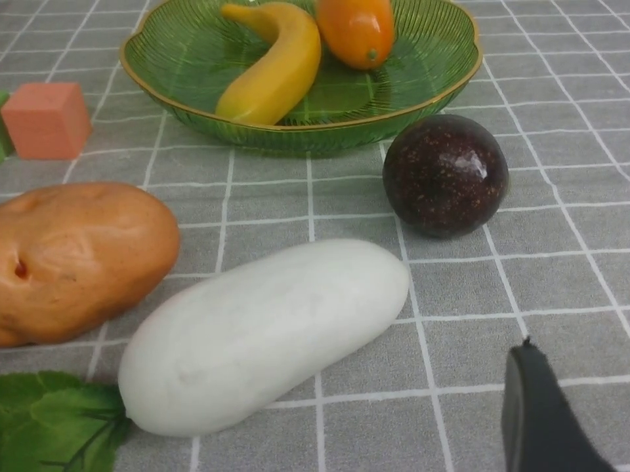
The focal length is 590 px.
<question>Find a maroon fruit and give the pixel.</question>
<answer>445,173</answer>
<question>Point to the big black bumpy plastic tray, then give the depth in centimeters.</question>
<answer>The camera can't see the big black bumpy plastic tray from here.</answer>
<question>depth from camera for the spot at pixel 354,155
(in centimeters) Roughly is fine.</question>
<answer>38 centimetres</answer>
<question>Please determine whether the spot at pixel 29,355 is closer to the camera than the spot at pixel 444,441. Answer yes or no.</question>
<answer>no</answer>
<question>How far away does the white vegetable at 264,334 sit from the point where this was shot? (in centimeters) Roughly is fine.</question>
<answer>22 centimetres</answer>
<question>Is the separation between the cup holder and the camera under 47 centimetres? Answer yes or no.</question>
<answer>I don't see the cup holder anywhere in the frame.</answer>
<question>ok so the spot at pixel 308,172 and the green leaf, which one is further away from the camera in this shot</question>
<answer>the spot at pixel 308,172</answer>
